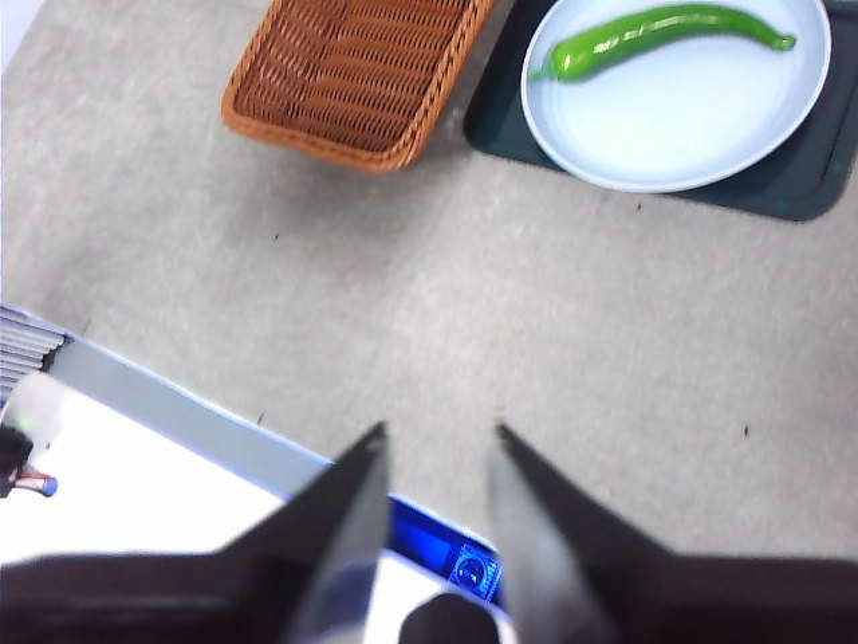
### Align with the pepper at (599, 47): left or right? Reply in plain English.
Going by the photo, right.

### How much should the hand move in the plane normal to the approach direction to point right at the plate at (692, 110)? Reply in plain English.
The alignment correction needed for the plate at (692, 110) in the gripper frame is 6.9 in right and 2.2 in up.

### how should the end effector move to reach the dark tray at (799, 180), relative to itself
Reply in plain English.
9.1 in right, 0.6 in up and 11.5 in forward to get there.

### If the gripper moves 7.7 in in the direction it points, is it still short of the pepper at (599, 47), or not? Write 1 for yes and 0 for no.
1

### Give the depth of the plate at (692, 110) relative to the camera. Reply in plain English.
Depth: 16.6 in.

